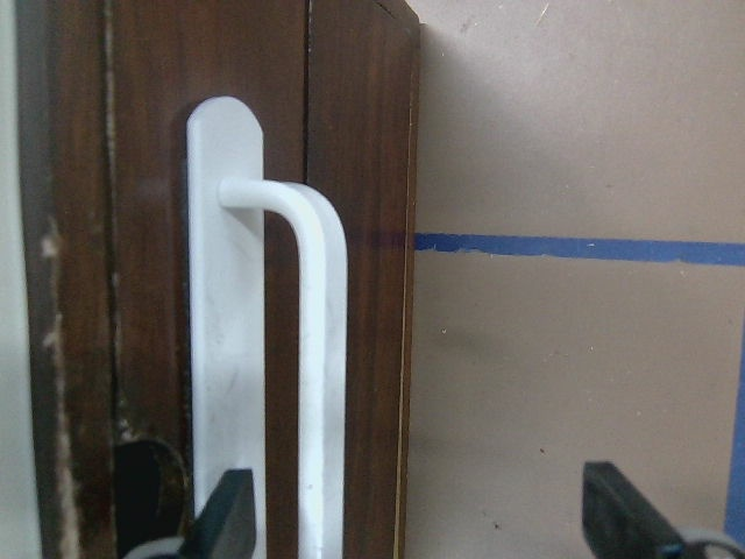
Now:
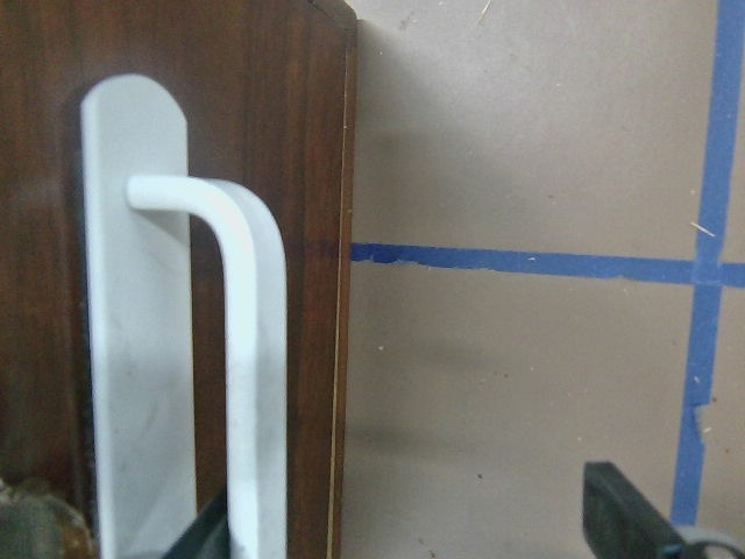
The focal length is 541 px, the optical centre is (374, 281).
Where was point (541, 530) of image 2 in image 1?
hidden
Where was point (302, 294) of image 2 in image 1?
[377, 280]
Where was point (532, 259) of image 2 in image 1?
[591, 245]
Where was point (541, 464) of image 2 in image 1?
[601, 438]
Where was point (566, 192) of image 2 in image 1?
[624, 182]
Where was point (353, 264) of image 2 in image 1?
[417, 254]
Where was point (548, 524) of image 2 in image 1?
hidden
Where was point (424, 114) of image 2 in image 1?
[485, 111]
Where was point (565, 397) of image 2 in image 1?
[624, 375]
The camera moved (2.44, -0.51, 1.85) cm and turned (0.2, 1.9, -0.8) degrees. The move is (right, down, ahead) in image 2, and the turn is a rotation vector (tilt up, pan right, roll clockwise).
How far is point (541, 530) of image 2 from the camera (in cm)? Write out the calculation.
In image 1: hidden, so can't triangulate
Depth by eye: about 25.1 cm
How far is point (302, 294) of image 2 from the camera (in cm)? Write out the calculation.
In image 1: (377, 280)
Lens distortion: small
Corrected for the turn = (377, 280) rotated by (-0.2, -1.9, 0.8) degrees = (359, 282)
Parallax in x = 359 - 302 = 57 px
Pixels from centre = 359 - 374 = -15 px
Depth = (focal length * move right - pixels from centre * move ahead) / parallax = (541 * 2.44 - (-15) * 1.85) / 57 = (1320.04 - (-27.75)) / 57 = 1347.79 / 57 = 23.6 cm
